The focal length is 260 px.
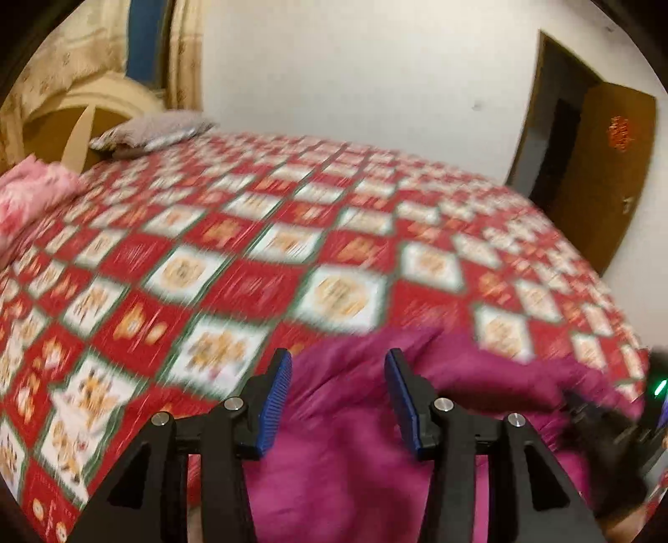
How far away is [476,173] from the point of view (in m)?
1.714

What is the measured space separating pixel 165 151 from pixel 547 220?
148.4 centimetres

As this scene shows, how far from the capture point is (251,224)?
361mm

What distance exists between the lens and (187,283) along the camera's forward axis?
0.257m

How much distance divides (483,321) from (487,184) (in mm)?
841

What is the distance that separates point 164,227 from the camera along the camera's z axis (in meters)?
0.318

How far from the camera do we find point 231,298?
0.250 m

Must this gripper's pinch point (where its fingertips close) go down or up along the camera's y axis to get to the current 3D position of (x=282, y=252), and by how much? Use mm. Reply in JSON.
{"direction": "up", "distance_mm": 78}

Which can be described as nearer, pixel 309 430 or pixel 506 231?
pixel 309 430

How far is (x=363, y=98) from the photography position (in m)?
1.470

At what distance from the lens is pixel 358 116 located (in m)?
1.562

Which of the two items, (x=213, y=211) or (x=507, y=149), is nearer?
(x=213, y=211)

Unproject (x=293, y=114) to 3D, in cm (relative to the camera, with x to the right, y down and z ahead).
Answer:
(-31.9, -127.9, 156.8)

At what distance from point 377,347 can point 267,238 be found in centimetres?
22.6

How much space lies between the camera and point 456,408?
68mm

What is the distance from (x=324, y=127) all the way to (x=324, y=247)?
1724 millimetres

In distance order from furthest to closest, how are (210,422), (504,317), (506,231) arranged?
1. (506,231)
2. (504,317)
3. (210,422)

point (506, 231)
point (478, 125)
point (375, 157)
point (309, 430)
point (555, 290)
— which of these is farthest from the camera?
point (478, 125)

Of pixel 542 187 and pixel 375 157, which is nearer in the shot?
pixel 375 157

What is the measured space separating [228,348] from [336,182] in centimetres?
43.7

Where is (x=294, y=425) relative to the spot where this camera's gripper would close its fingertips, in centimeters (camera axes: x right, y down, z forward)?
(-2.6, 5.0, 1.1)

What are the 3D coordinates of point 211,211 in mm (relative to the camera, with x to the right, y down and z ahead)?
(-207, -125, 374)

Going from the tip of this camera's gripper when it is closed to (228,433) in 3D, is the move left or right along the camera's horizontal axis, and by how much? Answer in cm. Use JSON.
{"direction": "left", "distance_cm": 3.0}

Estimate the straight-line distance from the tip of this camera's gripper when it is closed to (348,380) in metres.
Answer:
0.040

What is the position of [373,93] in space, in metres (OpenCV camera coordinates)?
(0.256, -1.379, 1.438)

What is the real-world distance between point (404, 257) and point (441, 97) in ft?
6.042

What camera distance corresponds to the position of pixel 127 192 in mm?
431
